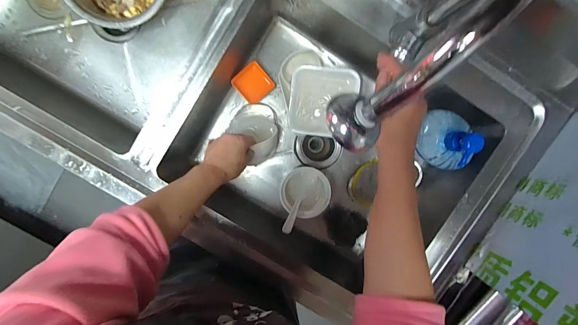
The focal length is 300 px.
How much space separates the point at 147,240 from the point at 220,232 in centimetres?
21.9

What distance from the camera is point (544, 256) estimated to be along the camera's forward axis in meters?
0.436

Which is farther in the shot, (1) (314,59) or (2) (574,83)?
(1) (314,59)

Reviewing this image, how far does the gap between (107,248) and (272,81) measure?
20.43 inches

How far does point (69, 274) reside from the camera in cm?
26.4

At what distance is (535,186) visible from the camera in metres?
0.527

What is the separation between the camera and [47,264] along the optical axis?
0.269 meters

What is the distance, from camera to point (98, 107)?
2.305ft

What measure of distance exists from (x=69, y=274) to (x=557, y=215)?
0.631m

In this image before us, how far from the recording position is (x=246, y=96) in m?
0.707

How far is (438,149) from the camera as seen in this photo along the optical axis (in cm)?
55.6

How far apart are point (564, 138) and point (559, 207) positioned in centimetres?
14.1

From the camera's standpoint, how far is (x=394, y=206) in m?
0.390

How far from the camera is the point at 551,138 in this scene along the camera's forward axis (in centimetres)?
54.7

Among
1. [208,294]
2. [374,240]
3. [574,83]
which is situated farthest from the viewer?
[574,83]

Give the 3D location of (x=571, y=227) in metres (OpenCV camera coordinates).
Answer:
(0.400, 0.091, 0.426)

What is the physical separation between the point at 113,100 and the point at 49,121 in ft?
0.697

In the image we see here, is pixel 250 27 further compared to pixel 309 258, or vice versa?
pixel 309 258

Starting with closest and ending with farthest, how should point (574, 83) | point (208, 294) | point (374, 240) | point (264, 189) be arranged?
point (374, 240) → point (208, 294) → point (574, 83) → point (264, 189)

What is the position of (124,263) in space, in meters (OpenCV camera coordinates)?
(-0.161, 0.099, 0.295)

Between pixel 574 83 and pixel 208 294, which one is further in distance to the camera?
pixel 574 83

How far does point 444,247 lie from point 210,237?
438mm

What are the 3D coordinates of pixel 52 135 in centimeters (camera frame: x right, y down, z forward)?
(-40.1, -4.5, 51.2)
